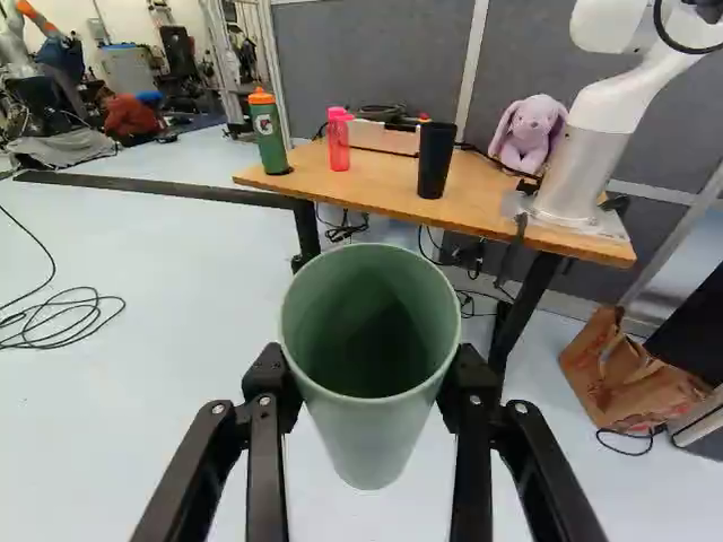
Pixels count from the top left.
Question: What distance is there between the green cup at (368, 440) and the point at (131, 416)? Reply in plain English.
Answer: Somewhere around 1.15 m.

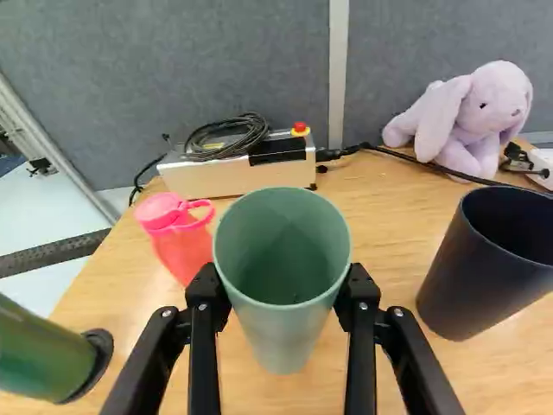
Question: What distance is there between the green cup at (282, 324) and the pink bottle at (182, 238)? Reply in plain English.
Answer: Somewhere around 0.16 m.

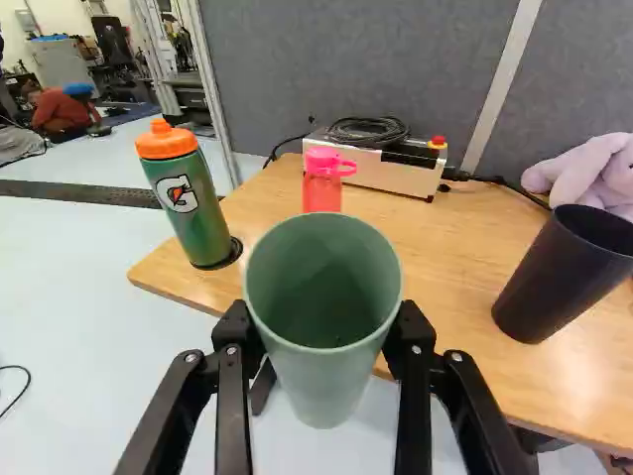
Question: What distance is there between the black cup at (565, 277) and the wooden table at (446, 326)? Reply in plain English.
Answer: Somewhere around 0.13 m.

